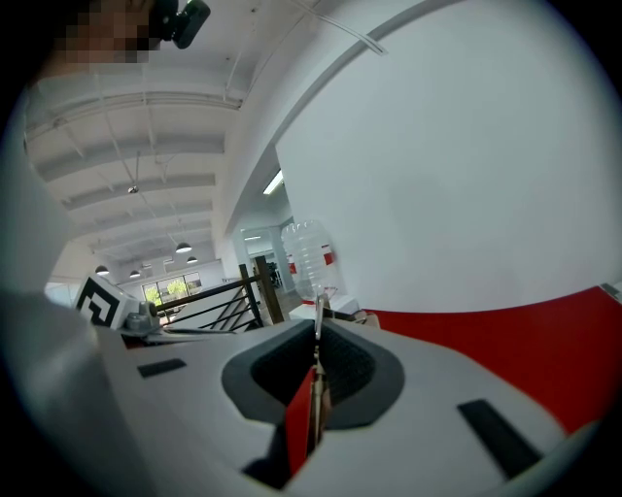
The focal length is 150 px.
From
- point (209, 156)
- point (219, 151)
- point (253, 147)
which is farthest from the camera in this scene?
point (209, 156)

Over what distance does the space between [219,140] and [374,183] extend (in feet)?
11.29

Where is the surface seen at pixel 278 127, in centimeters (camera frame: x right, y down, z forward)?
(-28.1, -95.0, 96.6)

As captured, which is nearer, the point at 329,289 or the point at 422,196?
the point at 422,196

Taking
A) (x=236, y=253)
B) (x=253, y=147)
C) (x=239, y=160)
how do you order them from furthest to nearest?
(x=236, y=253) → (x=239, y=160) → (x=253, y=147)

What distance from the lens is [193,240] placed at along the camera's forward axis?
16.520 feet

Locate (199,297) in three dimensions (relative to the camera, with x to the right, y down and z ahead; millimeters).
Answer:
(-1418, 637, 1503)

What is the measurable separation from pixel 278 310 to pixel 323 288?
169.0cm

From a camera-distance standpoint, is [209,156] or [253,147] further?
[209,156]

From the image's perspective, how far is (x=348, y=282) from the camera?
32.46 inches

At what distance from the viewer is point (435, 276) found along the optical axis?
0.47 meters

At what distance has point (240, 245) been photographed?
4.37 metres

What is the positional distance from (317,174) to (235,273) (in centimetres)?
463.6

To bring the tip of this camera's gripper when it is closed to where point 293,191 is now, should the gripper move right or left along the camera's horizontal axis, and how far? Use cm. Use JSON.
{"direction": "left", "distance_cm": 14.0}

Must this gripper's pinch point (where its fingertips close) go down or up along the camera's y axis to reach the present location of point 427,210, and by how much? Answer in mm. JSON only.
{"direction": "up", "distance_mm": 190}

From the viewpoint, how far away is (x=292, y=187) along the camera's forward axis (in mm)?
1062

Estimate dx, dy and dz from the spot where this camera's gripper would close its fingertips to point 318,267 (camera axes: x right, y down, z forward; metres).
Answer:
(0.030, 0.052, 0.616)

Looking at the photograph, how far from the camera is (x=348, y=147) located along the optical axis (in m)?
0.65

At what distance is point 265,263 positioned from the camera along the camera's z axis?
213.3 cm

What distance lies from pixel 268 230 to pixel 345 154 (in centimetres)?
466.0

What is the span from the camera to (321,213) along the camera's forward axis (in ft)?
2.90

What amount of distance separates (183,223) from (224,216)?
3390 mm

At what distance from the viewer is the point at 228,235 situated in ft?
12.50

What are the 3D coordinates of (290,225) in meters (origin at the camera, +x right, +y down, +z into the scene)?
(-0.122, -0.108, 0.748)

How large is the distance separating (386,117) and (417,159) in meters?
0.24

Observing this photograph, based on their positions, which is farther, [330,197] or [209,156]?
[209,156]

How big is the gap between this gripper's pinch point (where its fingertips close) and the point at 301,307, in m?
0.80
